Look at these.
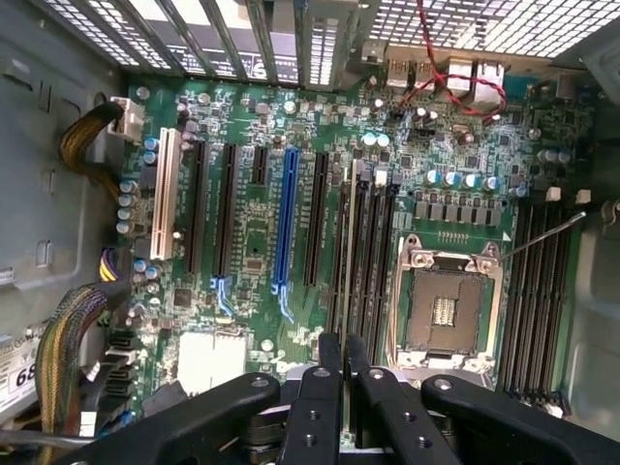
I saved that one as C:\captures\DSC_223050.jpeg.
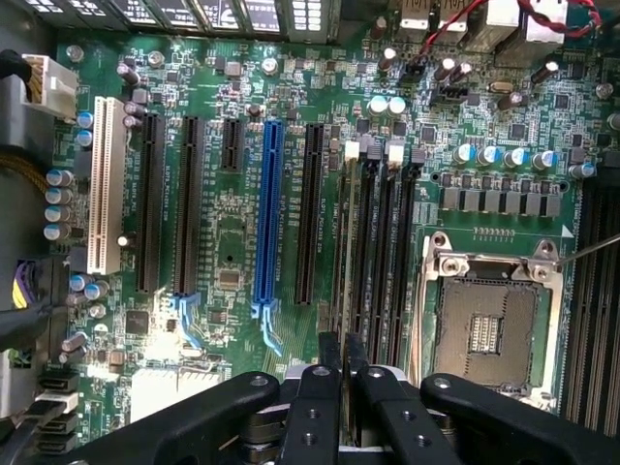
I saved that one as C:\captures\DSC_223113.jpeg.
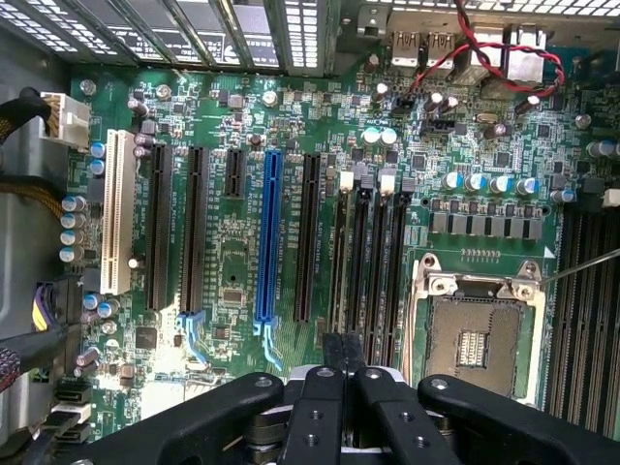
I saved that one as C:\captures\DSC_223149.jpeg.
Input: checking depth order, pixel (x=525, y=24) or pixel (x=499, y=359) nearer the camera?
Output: pixel (x=525, y=24)
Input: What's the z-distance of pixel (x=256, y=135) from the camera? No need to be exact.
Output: ~8 inches
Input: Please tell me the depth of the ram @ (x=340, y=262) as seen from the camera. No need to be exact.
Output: ~8 inches
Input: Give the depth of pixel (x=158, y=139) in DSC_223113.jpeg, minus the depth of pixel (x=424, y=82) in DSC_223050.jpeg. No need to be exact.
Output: -2 inches
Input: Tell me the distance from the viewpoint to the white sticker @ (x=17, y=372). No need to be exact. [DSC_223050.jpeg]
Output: ~8 inches
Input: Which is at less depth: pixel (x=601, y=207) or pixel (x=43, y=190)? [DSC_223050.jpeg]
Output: pixel (x=43, y=190)
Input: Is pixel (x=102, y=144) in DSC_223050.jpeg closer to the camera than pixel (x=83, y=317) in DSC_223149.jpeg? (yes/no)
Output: no
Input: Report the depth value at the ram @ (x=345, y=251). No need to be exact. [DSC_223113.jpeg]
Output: ~8 inches
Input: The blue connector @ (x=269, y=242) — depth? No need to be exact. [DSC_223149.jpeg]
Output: ~8 inches
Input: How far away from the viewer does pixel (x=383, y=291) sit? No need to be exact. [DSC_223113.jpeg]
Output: ~8 inches
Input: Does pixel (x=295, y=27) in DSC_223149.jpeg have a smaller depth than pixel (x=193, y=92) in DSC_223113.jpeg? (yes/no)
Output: yes
